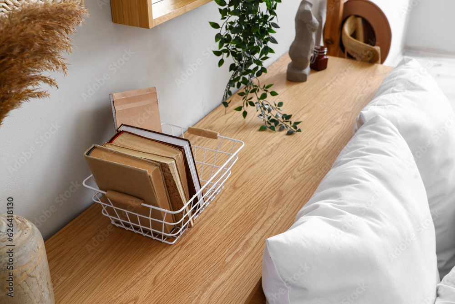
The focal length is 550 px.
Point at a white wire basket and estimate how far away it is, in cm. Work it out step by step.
Location: (210, 188)
Endpoints: (118, 226), (243, 145)
Size in the image = √((243 − 118)² + (226 − 145)²) = 149 px
Actual size ≈ 33.4 cm
Depth = focal length × actual size ÷ size in the image = 550 × 33.4 ÷ 149 = 123.3 cm
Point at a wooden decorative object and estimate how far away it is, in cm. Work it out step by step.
Location: (358, 44)
Endpoints: (345, 22), (372, 63)
Size in the image = √((372 − 345)² + (63 − 22)²) = 49 px
Actual size ≈ 19.3 cm
Depth = focal length × actual size ÷ size in the image = 550 × 19.3 ÷ 49 = 216.6 cm
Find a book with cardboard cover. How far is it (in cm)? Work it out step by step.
Location: (132, 186)
Endpoints: (92, 146), (171, 229)
Size in the image = √((171 − 92)² + (229 − 146)²) = 115 px
Actual size ≈ 22.9 cm
Depth = focal length × actual size ÷ size in the image = 550 × 22.9 ÷ 115 = 109.5 cm
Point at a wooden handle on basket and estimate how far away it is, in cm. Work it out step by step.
Location: (124, 198)
Endpoints: (106, 193), (142, 203)
Size in the image = √((142 − 106)² + (203 − 193)²) = 37 px
Actual size ≈ 7.5 cm
Depth = focal length × actual size ÷ size in the image = 550 × 7.5 ÷ 37 = 111.5 cm
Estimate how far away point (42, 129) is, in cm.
111.6
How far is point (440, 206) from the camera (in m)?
1.29
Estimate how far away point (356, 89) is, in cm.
181.0
